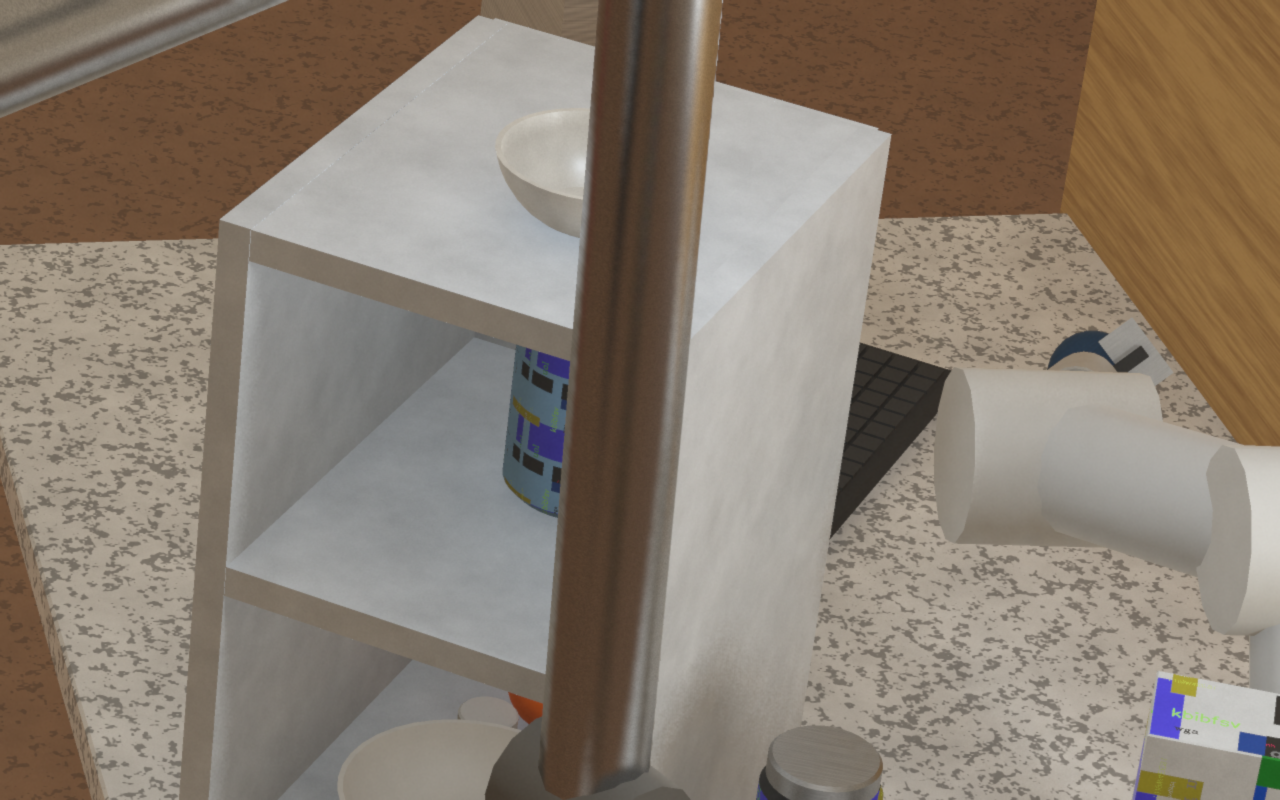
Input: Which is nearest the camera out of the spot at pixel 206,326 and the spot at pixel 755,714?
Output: spot at pixel 755,714
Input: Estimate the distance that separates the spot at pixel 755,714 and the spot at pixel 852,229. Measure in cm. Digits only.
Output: 29
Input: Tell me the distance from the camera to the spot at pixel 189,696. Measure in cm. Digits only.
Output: 233
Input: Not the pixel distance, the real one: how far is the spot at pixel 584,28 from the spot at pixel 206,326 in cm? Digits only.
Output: 152
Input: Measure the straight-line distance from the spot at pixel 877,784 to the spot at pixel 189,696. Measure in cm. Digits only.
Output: 37
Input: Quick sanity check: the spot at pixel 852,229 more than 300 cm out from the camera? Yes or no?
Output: No.
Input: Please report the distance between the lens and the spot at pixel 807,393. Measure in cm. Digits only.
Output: 235
